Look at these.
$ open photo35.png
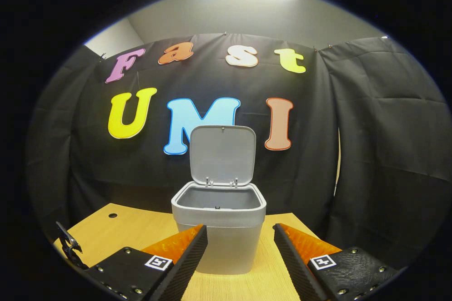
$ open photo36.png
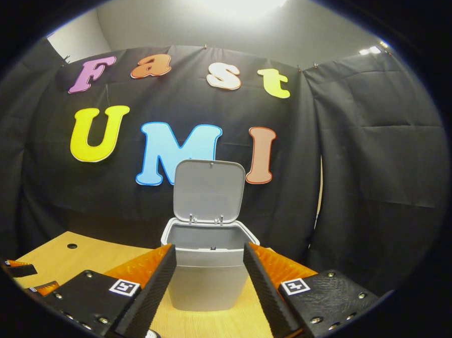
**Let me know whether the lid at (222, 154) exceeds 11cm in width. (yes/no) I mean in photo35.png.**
Yes

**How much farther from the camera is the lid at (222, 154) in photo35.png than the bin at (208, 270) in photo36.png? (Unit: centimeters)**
14.7

